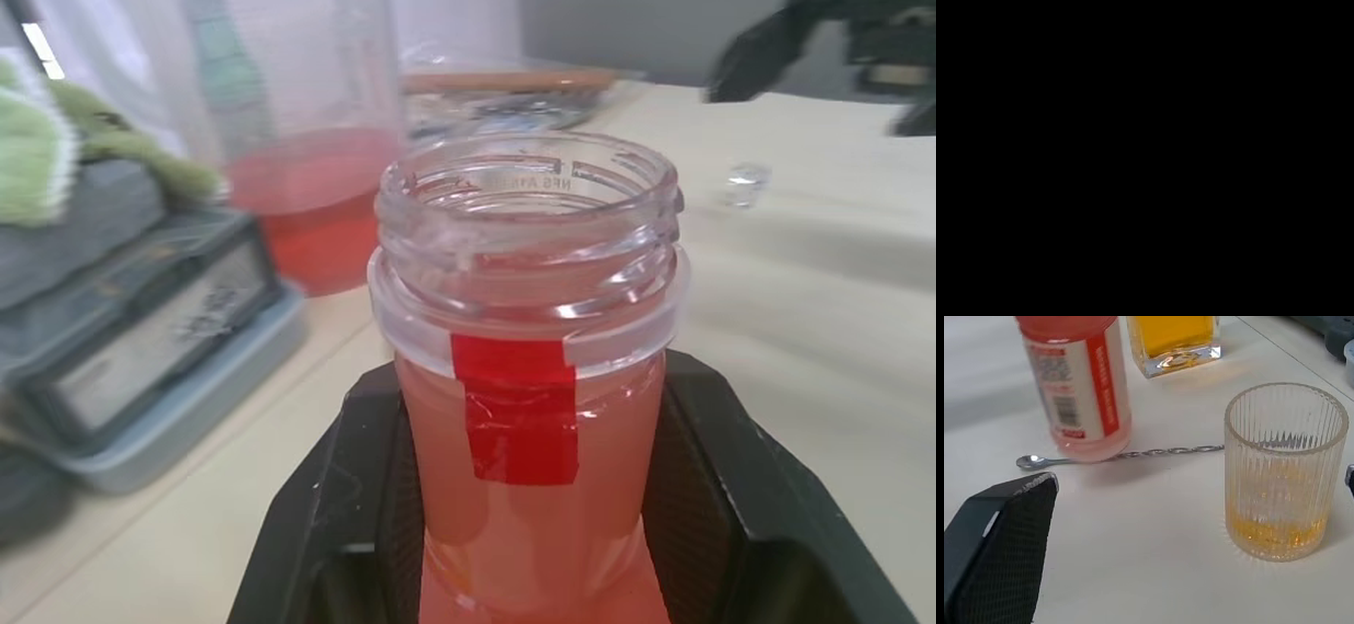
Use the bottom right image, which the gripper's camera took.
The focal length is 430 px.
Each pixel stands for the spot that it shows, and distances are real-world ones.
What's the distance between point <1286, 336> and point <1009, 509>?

Approximately 484 mm

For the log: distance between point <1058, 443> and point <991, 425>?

Approximately 139 mm

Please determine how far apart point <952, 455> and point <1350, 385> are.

Approximately 379 mm

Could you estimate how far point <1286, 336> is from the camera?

Approximately 490 mm

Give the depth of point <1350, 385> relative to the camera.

Approximately 409 mm

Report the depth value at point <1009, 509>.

Approximately 73 mm

